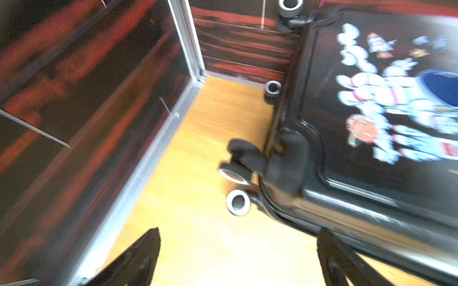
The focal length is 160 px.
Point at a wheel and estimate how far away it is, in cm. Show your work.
Location: (237, 199)
Endpoints: (226, 202), (251, 202)
Size in pixels = 251 - 226 = 25 px
Actual size: about 5.7 cm
Depth = focal length * actual size / size in pixels = 160 * 5.7 / 25 = 36.5 cm
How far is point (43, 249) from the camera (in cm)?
31.5
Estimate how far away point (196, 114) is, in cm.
49.5
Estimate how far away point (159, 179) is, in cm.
41.3
